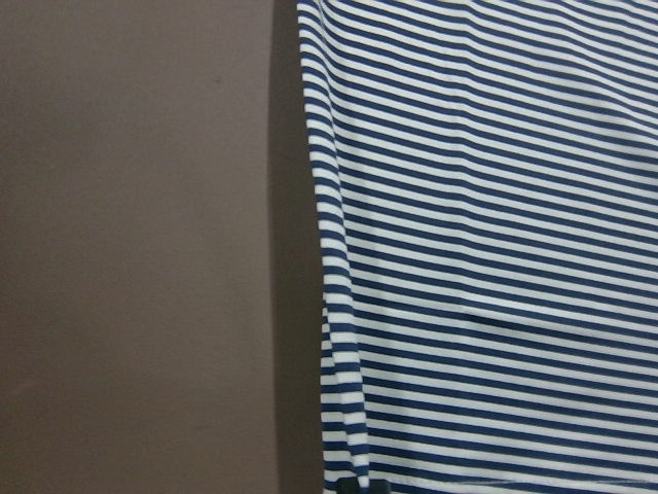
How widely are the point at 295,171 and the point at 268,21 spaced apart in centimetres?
8.9

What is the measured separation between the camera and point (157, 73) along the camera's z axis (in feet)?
0.820

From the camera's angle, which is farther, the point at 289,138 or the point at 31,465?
the point at 289,138

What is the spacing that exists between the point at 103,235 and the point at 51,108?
0.070 meters

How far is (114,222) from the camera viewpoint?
0.231 metres

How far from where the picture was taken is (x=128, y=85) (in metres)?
0.246

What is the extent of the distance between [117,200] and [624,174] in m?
0.291

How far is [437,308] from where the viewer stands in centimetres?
24.4

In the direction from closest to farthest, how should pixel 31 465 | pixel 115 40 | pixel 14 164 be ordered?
pixel 31 465, pixel 14 164, pixel 115 40

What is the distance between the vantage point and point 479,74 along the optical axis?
29.0 centimetres

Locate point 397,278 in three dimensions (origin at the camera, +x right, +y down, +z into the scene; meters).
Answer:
(0.035, 0.015, 0.244)

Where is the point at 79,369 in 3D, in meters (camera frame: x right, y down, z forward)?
(-0.112, 0.054, 0.214)

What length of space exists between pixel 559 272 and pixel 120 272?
23.0 cm

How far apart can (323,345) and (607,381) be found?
0.504 feet

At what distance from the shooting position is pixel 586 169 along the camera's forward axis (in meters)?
0.288

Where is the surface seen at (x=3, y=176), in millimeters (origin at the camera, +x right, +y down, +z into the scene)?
(-154, -35, 225)

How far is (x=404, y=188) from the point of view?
25.8 centimetres

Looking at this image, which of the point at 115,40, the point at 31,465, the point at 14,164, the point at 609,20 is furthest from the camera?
the point at 609,20

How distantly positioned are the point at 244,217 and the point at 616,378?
0.707ft

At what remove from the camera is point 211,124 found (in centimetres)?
25.0

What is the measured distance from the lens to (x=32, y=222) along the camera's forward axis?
22.3 cm

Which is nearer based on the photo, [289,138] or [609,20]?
[289,138]
